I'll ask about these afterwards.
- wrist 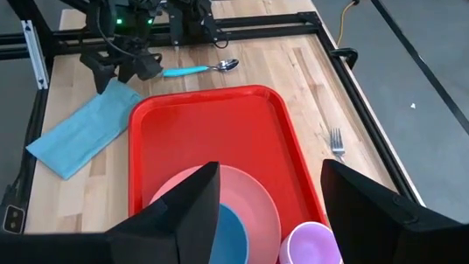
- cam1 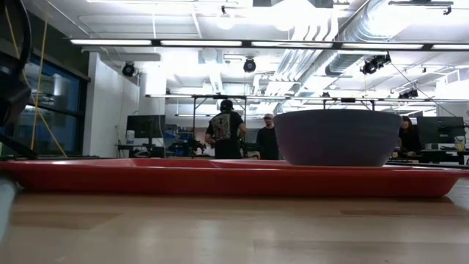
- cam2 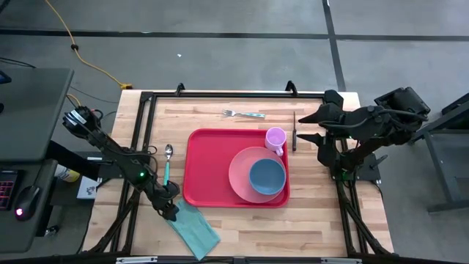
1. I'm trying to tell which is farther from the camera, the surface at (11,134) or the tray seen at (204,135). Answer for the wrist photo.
surface at (11,134)
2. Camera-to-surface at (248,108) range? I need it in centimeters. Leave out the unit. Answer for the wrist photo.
67.6
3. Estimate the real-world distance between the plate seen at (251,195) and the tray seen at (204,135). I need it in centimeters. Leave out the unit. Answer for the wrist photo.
17.1
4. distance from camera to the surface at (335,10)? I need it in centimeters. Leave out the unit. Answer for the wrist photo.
241.9
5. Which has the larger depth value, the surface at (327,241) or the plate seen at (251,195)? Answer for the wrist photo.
plate seen at (251,195)
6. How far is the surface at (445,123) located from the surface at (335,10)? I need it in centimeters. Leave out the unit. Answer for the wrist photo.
128.5
